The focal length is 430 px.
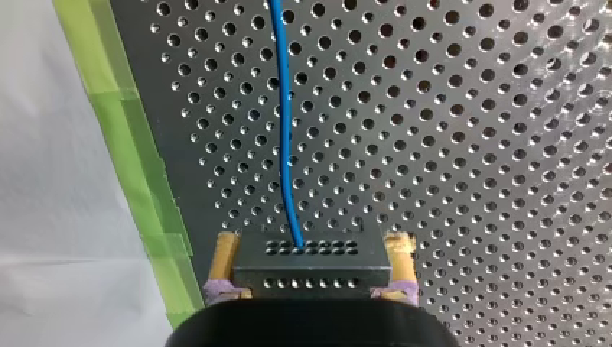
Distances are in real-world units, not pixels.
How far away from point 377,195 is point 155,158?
17.7cm

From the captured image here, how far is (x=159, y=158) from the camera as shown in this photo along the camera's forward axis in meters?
0.343

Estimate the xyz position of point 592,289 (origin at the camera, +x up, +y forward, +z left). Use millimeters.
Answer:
(-85, 355, -232)

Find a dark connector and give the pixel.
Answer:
[311,263]

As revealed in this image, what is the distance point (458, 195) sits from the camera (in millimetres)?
328

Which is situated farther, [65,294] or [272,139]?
[65,294]

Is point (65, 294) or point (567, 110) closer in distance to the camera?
point (567, 110)

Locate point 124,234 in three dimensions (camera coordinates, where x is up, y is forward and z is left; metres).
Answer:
(-0.044, 0.387, 0.163)

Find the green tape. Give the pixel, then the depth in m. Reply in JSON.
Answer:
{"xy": [136, 166], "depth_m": 0.349}

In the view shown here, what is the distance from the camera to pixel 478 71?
283 millimetres

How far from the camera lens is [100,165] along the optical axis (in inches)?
14.00

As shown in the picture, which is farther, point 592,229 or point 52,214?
point 52,214

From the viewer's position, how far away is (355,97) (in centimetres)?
30.1

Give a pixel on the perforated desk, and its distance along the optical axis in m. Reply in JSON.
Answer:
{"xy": [468, 145], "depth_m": 0.308}

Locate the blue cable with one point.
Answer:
(283, 130)

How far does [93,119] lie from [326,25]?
193 millimetres

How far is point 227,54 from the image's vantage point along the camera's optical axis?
11.67 inches

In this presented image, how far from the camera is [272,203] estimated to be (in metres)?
0.350

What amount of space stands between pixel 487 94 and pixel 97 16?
267mm

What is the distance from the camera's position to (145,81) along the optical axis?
31.3cm

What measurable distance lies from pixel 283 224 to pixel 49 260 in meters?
0.245
